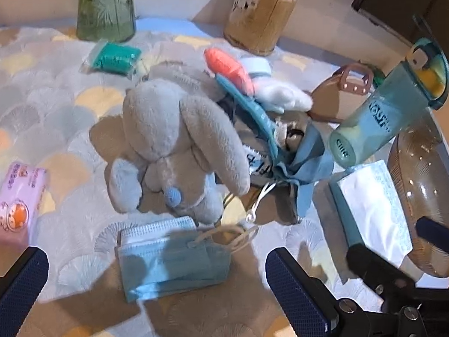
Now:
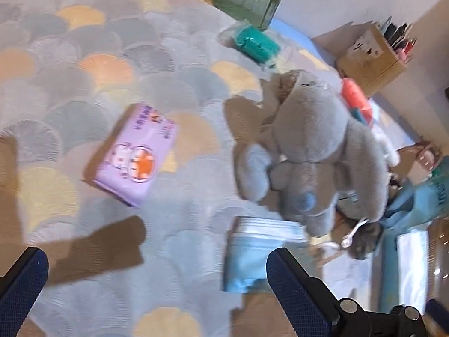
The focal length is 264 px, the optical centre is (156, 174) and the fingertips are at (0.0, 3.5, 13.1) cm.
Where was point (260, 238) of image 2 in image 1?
[141, 245]
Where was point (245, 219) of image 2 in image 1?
[126, 231]
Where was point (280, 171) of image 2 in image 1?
[150, 173]
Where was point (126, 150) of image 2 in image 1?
[3, 208]
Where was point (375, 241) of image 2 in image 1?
[294, 202]
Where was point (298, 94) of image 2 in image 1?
[126, 99]
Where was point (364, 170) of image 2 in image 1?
[210, 144]
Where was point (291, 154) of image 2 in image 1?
[147, 156]
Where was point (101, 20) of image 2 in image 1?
out of view
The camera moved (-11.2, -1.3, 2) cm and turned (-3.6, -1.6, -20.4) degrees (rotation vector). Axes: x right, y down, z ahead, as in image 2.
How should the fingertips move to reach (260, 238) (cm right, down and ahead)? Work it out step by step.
Same point in image 1: (141, 245)
Lens distortion: too large to triangulate
Depth by eye ≈ 20.8 cm
Right of the camera ≈ 8.9 cm
Down from the camera ≈ 5.5 cm
From the fingertips = (right, down, depth) − fingertips = (8.9, 5.5, 20.8) − (0.0, 3.5, 13.1) = (8.9, 2.0, 7.7) cm
Between the fingers? no
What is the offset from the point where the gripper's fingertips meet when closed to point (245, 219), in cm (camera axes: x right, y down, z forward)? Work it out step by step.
Same point in image 1: (126, 231)
Lens distortion: small
Without the rotation = (126, 231) rotated by (3.6, 1.6, 20.4) degrees = (119, 202)
Parallax in x = 119 − 245 = -126 px
Pixels from centre = 119 − 156 = -37 px
Depth = (focal length × move right − pixels from centre × move ahead) / parallax = (264 × (-11.2) − (-37) × 2) / (-126) = (-2956.8 − (-74)) / (-126) = -2882.8 / (-126) = 22.9 cm
Right of the camera ≈ 8.1 cm
Down from the camera ≈ 4.1 cm
From the fingertips = (right, down, depth) − fingertips = (8.1, 4.1, 22.9) − (0.0, 3.5, 13.1) = (8.1, 0.6, 9.8) cm
Between the fingers? no
